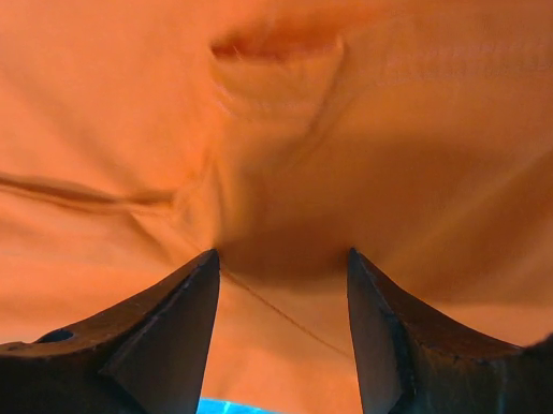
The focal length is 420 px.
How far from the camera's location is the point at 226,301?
171 millimetres

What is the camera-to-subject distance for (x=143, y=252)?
16.8 centimetres

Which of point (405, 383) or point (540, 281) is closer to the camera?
point (405, 383)

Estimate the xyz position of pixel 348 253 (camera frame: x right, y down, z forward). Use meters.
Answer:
(0.026, 0.017, 0.152)

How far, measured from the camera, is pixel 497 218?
0.137 metres

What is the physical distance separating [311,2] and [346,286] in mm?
98

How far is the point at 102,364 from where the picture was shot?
0.065 m

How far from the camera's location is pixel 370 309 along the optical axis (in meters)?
0.100

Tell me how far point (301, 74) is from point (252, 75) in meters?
0.015

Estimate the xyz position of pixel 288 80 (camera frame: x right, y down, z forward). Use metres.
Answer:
(0.004, -0.037, 0.124)

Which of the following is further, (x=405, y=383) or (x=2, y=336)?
(x=2, y=336)

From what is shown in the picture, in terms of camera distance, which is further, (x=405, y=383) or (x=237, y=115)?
(x=237, y=115)

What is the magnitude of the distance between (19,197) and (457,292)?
170 mm

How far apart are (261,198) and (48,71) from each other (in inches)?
3.21

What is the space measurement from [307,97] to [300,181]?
0.095 feet

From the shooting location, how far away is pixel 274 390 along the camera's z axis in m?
0.192

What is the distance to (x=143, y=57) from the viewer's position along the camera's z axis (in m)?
0.135

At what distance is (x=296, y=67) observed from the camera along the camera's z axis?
122 mm

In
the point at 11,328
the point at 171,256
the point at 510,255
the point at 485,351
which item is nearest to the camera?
the point at 485,351

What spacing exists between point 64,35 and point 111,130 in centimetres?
3.2

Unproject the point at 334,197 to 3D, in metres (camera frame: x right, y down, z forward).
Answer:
(0.020, -0.003, 0.142)

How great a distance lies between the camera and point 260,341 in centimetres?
18.1

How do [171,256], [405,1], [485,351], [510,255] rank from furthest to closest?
[171,256] → [510,255] → [405,1] → [485,351]
